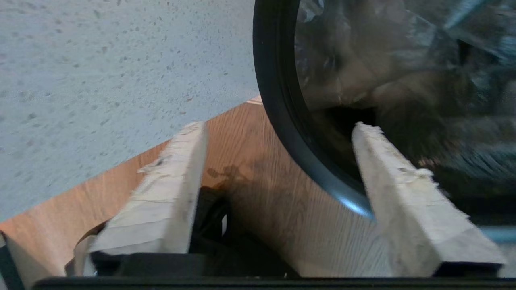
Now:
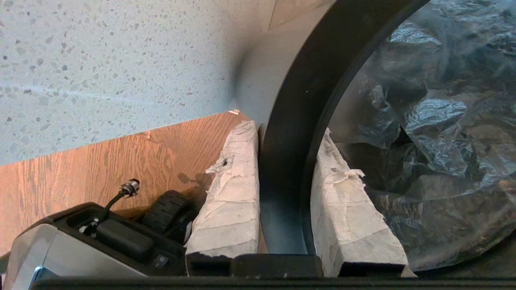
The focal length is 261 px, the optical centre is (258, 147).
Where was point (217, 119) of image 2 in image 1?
[234, 111]
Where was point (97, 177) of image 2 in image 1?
[136, 180]
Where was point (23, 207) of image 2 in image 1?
[83, 213]
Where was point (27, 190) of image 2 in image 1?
[83, 198]
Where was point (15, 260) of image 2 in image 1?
[78, 266]
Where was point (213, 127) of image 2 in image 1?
[231, 119]
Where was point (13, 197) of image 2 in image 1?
[75, 206]
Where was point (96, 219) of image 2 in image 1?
hidden
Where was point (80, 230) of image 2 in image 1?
hidden
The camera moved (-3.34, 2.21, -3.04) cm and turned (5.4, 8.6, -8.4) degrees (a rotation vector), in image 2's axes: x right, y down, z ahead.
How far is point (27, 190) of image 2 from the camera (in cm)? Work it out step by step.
Match in image 1: (83, 198)
Lens distortion: small
Without the rotation = (83, 198) rotated by (-5.4, -8.6, 8.4) degrees = (6, 199)
Disparity in x = 6 − 27 = -21 px
Pixels from centre = 6 − 258 = -252 px
Depth = (focal length × move right − pixels from centre × move ahead) ÷ disparity = (261 × (-3.34) − (-252) × (-3.04)) ÷ (-21) = (-871.74 − 766.08) ÷ (-21) = -1637.82 ÷ (-21) = 78.0 cm
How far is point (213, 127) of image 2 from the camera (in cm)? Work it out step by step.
Match in image 1: (231, 119)
Lens distortion: small
Without the rotation = (231, 119) rotated by (-5.4, -8.6, 8.4) degrees = (194, 137)
Disparity in x = 194 − 213 = -19 px
Pixels from centre = 194 − 258 = -64 px
Depth = (focal length × move right − pixels from centre × move ahead) ÷ disparity = (261 × (-3.34) − (-64) × (-3.04)) ÷ (-19) = (-871.74 − 194.56) ÷ (-19) = -1066.3 ÷ (-19) = 56.1 cm
